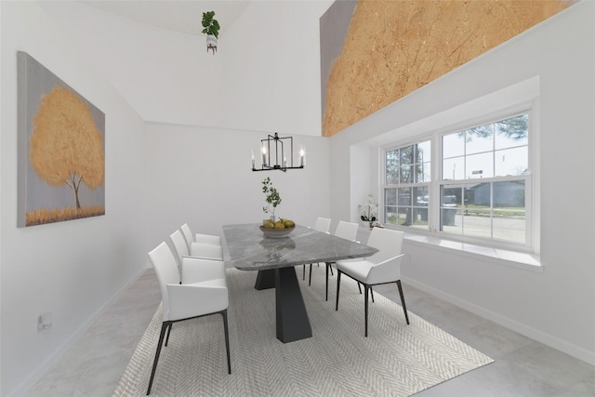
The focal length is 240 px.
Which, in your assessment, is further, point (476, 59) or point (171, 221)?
point (171, 221)

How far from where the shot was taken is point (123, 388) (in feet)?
4.88

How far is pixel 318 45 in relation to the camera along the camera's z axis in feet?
15.5

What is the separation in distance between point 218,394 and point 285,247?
3.63ft

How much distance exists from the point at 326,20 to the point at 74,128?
4.39m

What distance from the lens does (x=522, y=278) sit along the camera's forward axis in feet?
6.86

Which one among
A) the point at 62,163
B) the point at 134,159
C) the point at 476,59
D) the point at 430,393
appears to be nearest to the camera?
the point at 430,393

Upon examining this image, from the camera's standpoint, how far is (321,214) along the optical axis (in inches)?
204

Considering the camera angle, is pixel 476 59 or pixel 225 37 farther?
pixel 225 37

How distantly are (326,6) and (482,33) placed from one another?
10.5ft

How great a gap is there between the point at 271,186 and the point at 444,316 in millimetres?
3363

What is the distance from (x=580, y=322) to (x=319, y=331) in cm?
195

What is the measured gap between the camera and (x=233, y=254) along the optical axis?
1.95 metres

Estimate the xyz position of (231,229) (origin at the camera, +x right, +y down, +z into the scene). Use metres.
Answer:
(-0.92, 0.43, 3.33)

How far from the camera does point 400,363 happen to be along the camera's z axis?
67.2 inches

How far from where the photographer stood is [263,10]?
16.2 ft

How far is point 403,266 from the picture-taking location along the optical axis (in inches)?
134

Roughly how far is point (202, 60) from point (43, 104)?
4.63 meters

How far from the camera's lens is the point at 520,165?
250cm

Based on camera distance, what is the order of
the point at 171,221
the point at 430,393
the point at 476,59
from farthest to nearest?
the point at 171,221
the point at 476,59
the point at 430,393

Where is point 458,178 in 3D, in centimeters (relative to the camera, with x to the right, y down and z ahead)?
(215, -27, 315)

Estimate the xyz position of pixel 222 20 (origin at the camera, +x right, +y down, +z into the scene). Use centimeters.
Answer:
(-168, -398, 530)

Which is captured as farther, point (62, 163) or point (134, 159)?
point (134, 159)
